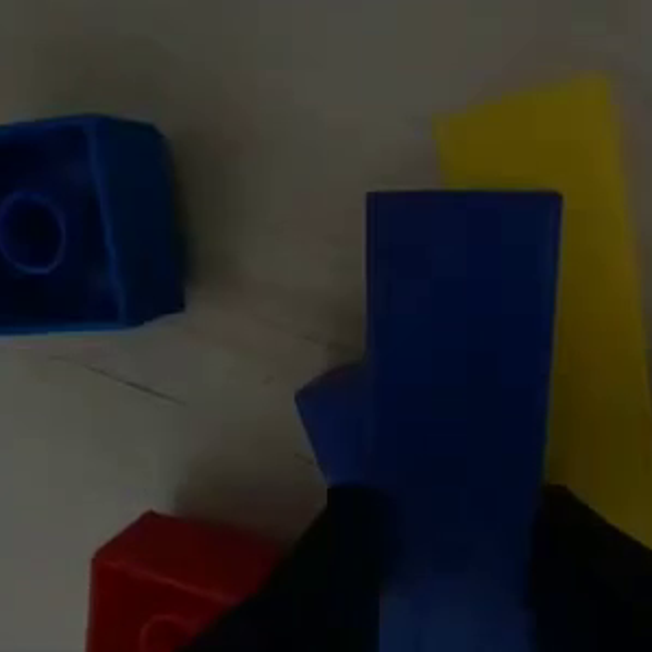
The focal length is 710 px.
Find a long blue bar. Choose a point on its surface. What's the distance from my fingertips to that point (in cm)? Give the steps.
Where the fingertips would meet: at (467, 523), depth ≈ 11.0 cm
Long blue bar: at (461, 415), depth ≈ 9.4 cm
Ahead = object depth - fingertip depth = 9.4 - 11.0 = -1.6 cm
Right of the fingertips ≈ -0.2 cm
Down from the fingertips ≈ -1.7 cm
Straight-line distance = √(ahead² + right² + down²) = √((-1.6)² + (-0.2)² + (-1.7)²) = 2.3 cm
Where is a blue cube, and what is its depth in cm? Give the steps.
Position in the image: (49, 221)
Edges: (39, 120), (64, 332)
Apparent span = √((64 - 39)² + (332 - 120)²) = 213 px
Real span ≈ 3.3 cm
Depth = focal length × real span / apparent span = 710 × 3.3 / 213 = 11.0 cm
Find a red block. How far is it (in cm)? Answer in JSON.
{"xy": [168, 589], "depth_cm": 12.1}
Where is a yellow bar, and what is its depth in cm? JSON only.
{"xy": [598, 328], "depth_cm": 10.7}
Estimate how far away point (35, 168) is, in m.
0.113
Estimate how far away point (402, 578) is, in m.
0.102
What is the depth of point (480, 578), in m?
0.100
